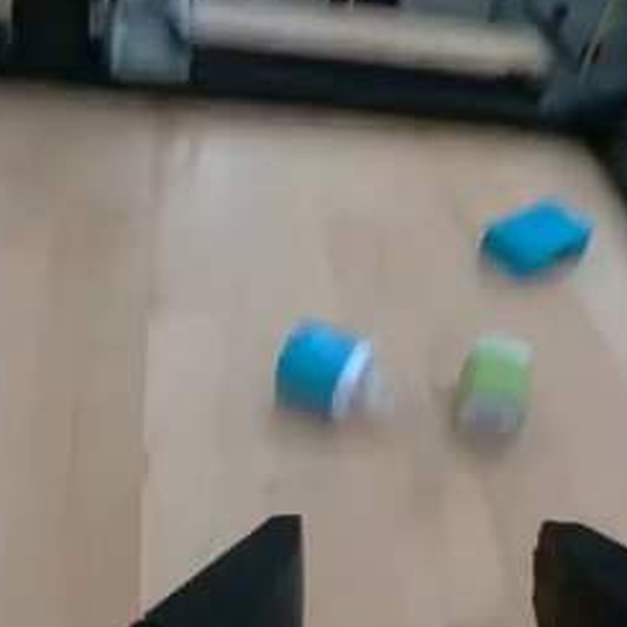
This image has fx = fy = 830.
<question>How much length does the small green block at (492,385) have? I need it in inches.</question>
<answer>1.7 inches</answer>
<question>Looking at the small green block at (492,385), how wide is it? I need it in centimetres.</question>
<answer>2.9 centimetres</answer>
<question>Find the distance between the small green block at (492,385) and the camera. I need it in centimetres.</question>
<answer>35.4 centimetres</answer>
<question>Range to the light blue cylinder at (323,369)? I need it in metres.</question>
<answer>0.343 metres</answer>
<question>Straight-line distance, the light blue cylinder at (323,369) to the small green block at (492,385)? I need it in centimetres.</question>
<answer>7.3 centimetres</answer>
